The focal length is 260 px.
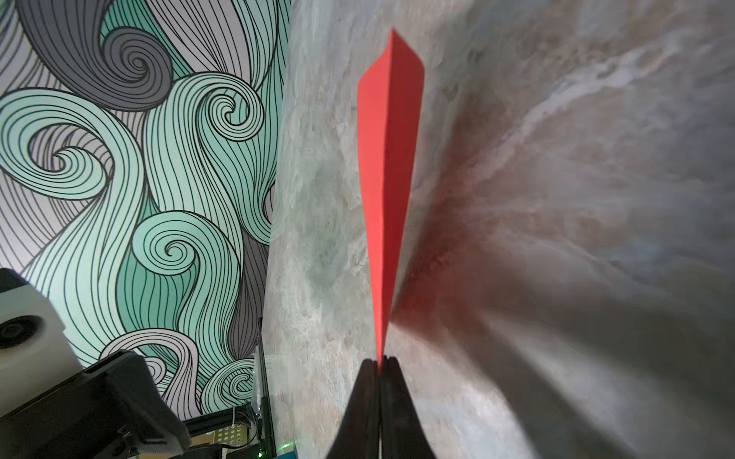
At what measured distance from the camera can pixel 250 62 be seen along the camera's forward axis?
0.507 meters

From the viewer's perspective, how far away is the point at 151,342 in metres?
0.597

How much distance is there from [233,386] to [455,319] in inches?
34.12

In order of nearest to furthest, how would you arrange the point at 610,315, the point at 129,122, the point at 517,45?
1. the point at 610,315
2. the point at 517,45
3. the point at 129,122

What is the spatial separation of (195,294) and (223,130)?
36.1 cm

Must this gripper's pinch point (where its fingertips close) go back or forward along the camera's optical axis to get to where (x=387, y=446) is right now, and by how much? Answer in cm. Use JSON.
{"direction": "back", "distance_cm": 3.2}

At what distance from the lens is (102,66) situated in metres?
0.418

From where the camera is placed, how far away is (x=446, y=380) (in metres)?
0.105

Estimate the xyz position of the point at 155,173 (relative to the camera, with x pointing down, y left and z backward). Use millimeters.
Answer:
(-96, 422, -496)

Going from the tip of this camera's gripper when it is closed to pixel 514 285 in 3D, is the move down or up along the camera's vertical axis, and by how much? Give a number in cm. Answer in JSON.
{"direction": "up", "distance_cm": 3.3}

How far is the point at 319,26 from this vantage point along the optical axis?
285mm

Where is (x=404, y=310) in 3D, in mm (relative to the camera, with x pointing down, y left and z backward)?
(39, -15, -131)

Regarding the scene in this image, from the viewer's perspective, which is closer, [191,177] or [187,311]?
[191,177]

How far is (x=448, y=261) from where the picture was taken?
0.106 m

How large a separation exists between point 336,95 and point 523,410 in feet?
0.762

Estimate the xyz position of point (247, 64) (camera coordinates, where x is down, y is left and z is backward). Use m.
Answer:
(-0.297, 0.248, -0.505)

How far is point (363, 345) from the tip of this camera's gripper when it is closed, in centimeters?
7.6

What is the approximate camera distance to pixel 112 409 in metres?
0.202

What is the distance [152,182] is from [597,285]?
658 millimetres

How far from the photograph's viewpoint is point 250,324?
69.6 centimetres

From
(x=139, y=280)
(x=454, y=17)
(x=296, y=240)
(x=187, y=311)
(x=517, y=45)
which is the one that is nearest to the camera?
(x=517, y=45)

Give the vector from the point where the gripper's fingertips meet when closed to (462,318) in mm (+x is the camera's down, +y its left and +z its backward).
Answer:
(-18, -33, -4)

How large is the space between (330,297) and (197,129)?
1.564ft

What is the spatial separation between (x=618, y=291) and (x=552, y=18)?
7.2 centimetres

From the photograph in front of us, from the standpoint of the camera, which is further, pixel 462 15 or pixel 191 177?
pixel 191 177

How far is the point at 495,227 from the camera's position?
8.8 centimetres

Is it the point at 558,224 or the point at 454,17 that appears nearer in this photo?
the point at 558,224
